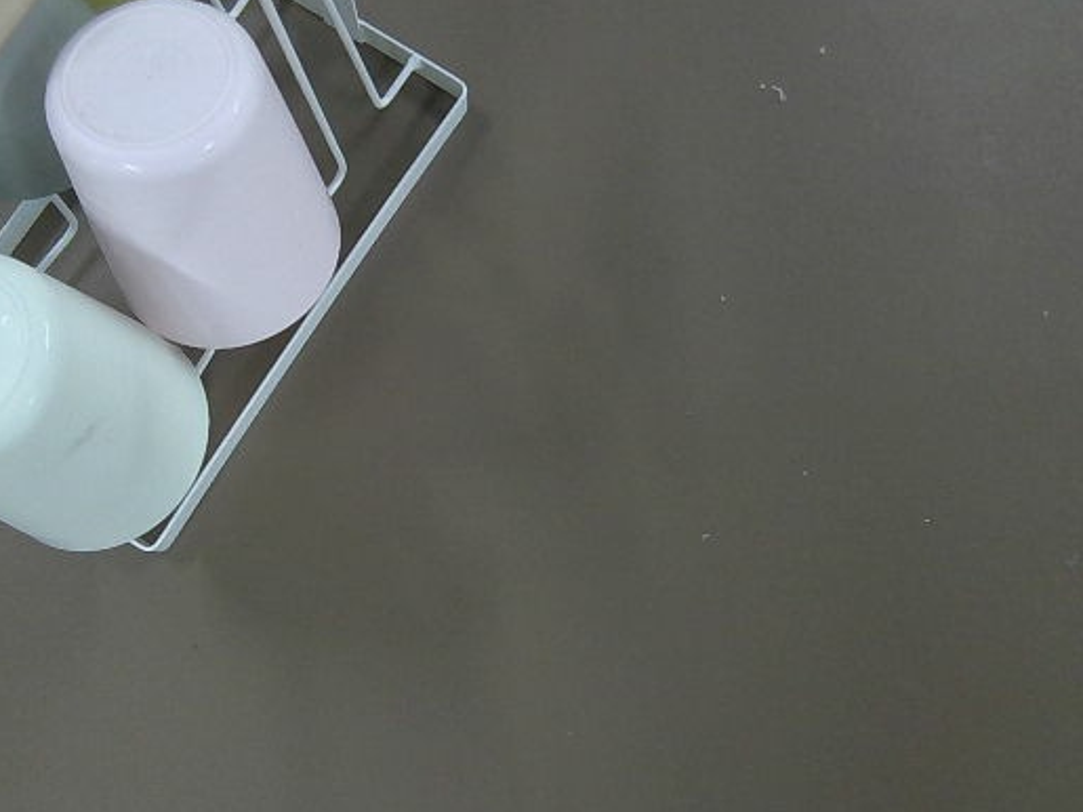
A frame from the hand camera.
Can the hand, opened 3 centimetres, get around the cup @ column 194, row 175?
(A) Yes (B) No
B
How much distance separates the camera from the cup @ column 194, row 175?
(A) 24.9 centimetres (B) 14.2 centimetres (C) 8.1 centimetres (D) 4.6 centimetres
A
